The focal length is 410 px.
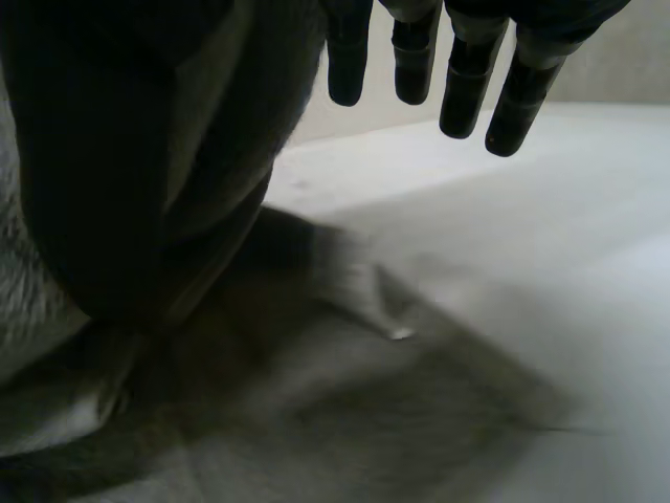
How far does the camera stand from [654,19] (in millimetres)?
579

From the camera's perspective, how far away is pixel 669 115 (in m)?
0.533

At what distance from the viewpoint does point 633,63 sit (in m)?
0.616

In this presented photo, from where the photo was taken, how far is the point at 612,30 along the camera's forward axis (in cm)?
62.9

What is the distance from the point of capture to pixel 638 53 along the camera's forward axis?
60.8 cm
